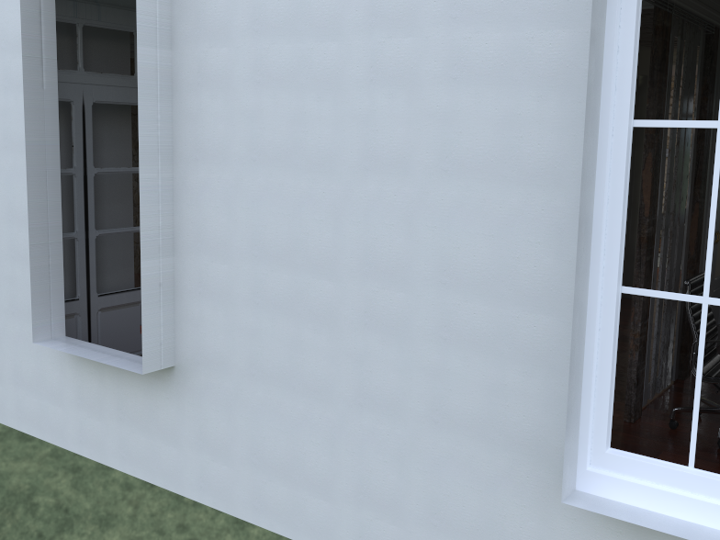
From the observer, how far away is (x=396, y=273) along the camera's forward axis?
335cm

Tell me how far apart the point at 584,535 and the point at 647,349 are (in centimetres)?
304

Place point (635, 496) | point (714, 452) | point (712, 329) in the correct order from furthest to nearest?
point (712, 329) > point (714, 452) > point (635, 496)

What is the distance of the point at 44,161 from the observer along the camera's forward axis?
4556mm

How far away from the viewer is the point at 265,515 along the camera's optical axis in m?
3.98

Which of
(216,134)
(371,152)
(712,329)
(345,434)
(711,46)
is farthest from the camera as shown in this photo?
(711,46)

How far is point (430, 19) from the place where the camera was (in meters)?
3.11

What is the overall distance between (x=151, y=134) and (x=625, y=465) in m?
2.61

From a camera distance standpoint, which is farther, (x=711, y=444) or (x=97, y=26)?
(x=97, y=26)

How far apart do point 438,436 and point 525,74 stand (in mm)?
1470

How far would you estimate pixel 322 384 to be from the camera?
366cm

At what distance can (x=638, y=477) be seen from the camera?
2.71 meters

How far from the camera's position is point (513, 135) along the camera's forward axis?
2.96m

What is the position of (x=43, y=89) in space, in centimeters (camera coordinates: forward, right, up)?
(450, -174, 99)

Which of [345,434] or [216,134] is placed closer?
[345,434]

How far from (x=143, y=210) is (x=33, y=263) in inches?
40.0

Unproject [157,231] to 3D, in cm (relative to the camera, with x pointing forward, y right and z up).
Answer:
(405, -100, 19)

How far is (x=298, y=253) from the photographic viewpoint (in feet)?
12.0

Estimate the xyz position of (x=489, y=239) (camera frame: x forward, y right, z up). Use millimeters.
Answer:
(3069, 493, 117)

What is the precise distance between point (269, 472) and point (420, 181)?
5.38ft

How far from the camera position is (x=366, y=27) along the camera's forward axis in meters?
3.29

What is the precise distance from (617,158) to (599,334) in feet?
1.95
